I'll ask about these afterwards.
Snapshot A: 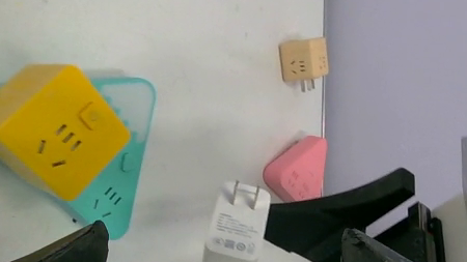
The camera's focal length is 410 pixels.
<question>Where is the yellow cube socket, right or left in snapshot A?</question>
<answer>left</answer>
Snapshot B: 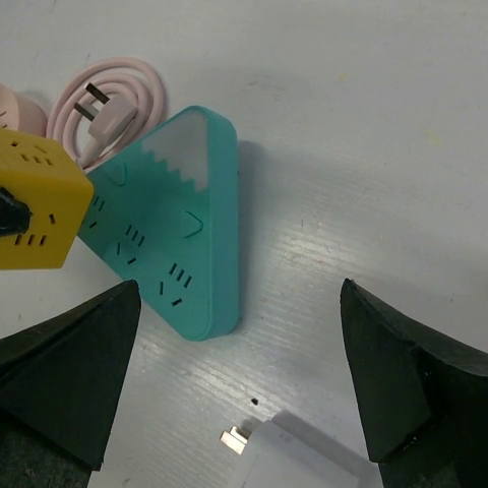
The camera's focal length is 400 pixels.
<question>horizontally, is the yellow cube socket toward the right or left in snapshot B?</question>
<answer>left</answer>
